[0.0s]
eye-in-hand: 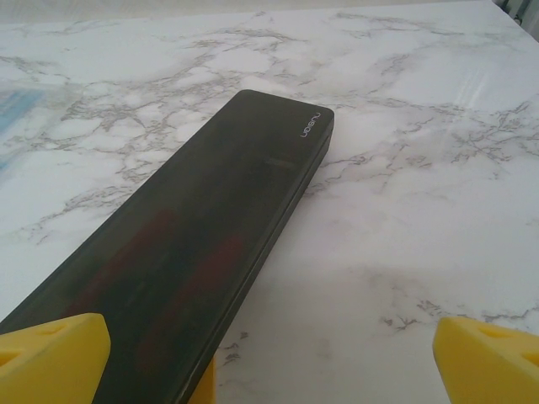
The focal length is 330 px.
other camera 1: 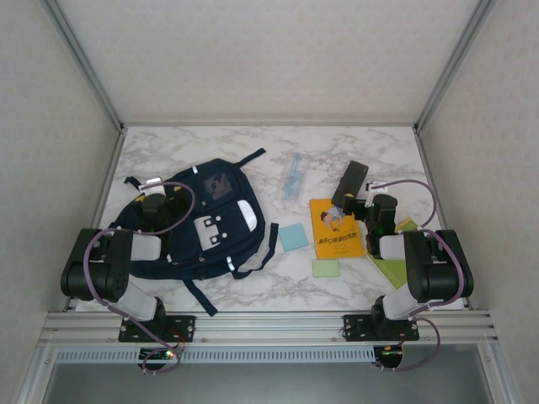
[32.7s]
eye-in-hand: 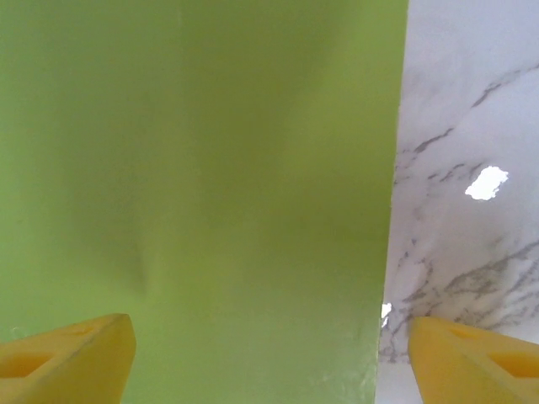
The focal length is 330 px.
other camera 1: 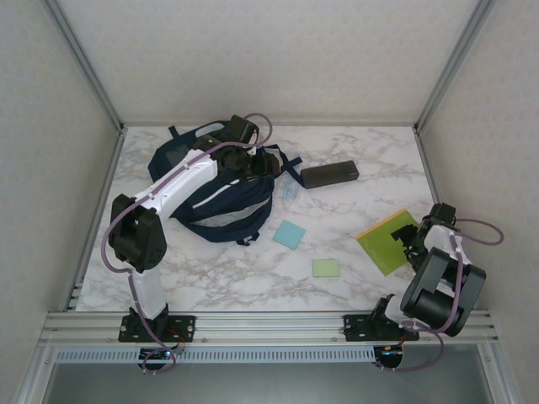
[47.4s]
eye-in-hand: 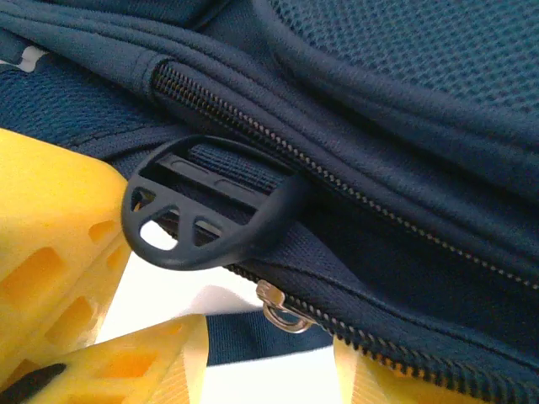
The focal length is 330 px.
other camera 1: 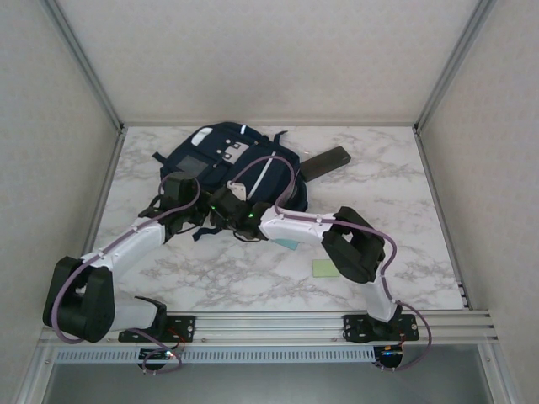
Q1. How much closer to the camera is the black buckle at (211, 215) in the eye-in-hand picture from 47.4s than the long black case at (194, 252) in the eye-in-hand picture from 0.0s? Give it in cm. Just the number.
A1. 7

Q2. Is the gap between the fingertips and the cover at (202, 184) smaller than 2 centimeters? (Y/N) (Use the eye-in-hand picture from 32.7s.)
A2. N

